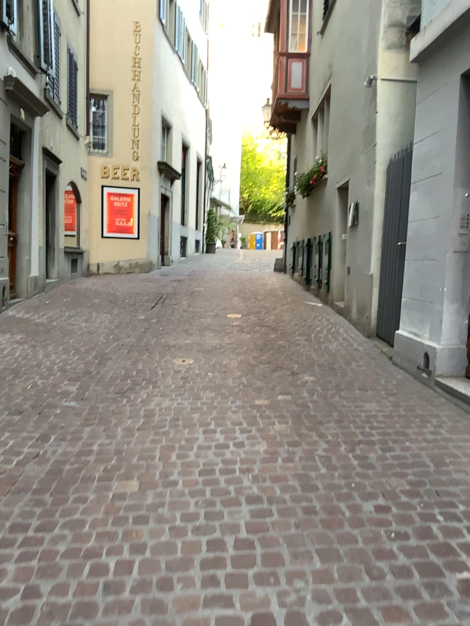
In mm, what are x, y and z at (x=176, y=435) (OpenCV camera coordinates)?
(-360, 805, 3229)

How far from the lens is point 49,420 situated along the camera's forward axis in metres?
3.46

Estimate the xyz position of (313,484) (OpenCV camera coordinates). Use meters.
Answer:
(0.40, 0.89, 2.59)

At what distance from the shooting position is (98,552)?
2.07m

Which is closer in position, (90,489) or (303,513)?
(303,513)

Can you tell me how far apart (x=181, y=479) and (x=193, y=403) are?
3.86ft

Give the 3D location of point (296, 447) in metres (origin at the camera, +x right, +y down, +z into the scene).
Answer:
(0.36, 0.83, 3.03)

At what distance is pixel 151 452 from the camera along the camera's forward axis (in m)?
2.98

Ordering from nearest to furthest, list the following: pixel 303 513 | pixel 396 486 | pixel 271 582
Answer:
pixel 271 582
pixel 303 513
pixel 396 486

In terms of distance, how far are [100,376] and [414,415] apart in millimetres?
2539

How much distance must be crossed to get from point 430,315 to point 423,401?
825 millimetres

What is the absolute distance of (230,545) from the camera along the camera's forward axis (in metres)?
2.10

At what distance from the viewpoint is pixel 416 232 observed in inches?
182

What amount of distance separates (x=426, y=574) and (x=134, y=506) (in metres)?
1.27

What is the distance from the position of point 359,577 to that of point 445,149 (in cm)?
347

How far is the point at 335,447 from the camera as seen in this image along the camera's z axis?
9.92ft

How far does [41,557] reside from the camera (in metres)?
2.05

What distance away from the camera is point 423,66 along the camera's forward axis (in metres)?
4.49

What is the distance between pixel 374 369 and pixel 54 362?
296 cm

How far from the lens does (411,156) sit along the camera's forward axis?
4.72m

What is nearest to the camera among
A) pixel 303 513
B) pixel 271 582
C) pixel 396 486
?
pixel 271 582
